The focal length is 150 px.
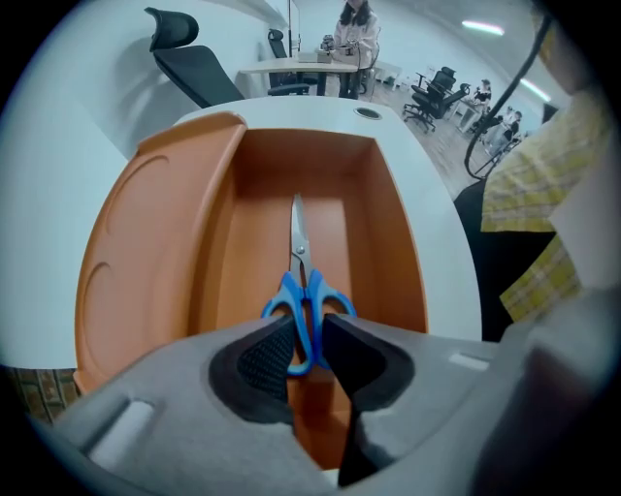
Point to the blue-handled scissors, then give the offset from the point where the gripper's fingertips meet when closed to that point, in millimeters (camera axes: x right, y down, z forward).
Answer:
[299, 254], offset (-18, -46, 11)

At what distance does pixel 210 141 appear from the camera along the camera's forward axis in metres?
0.090

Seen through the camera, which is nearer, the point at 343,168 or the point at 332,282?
the point at 332,282

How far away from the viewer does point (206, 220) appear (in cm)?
7.2

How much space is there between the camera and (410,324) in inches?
3.08

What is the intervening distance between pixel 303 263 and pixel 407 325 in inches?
3.51

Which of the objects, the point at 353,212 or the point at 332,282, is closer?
the point at 332,282

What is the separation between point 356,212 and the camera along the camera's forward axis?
0.139 metres

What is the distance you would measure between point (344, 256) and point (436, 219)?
139 millimetres

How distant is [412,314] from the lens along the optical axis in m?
0.078

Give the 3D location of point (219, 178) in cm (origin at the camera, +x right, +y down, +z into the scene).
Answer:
(-5.8, -4.3, 8.0)

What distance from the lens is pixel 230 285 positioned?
0.112 meters

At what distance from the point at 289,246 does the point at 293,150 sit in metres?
0.092

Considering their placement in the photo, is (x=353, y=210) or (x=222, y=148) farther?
(x=353, y=210)

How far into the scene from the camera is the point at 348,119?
22.4 cm

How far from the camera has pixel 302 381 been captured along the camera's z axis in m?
0.105

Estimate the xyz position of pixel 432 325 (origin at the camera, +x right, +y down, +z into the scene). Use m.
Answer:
(0.120, 0.079, 0.110)

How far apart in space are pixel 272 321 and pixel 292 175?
0.462 ft

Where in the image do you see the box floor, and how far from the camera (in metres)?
(341, 223), 0.135 metres
